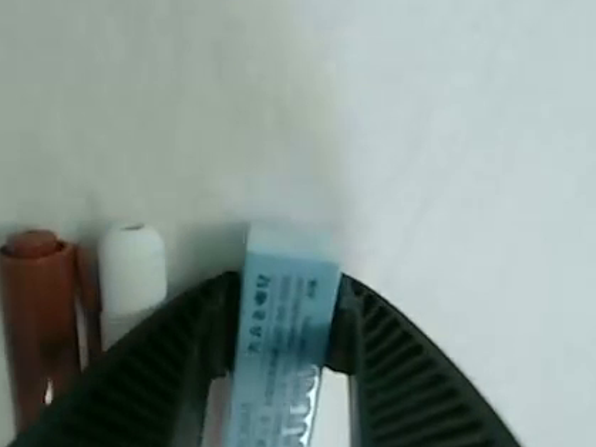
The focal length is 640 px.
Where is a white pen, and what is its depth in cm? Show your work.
Location: (130, 271)
Edge pixels: (100, 288), (167, 284)
Apparent size = √((167 - 100)² + (288 - 284)²) = 67 px
Physical size ≈ 1.4 cm
Depth = focal length · physical size / apparent size = 640 · 1.4 / 67 = 13.4 cm
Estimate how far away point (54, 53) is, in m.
0.123
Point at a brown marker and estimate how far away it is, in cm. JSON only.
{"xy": [34, 321], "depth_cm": 13.2}
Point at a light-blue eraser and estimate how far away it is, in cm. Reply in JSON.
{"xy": [288, 370], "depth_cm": 12.8}
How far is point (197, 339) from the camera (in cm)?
11.3
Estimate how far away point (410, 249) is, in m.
0.150
